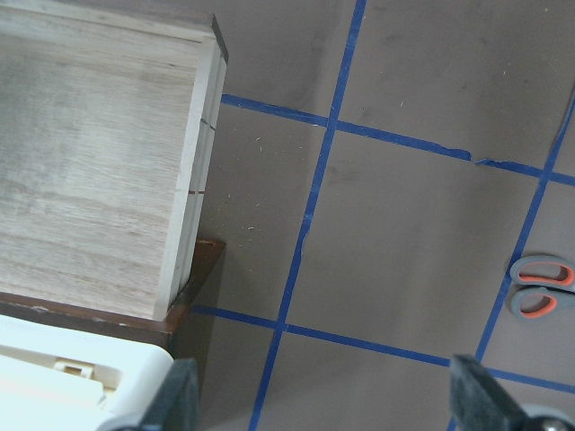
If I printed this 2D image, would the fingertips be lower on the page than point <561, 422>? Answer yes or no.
No.
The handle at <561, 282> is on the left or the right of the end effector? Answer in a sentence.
To center on the handle at <561, 282>, the arm must translate right.
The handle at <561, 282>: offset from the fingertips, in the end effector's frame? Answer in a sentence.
Measured from the fingertips in the gripper's own frame, the handle at <561, 282> lies 11.5 inches to the right, 1.9 inches down and 12.0 inches forward.
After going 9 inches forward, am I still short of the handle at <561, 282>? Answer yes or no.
Yes
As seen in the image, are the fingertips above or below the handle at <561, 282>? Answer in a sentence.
The fingertips appear below the handle at <561, 282> in the image.
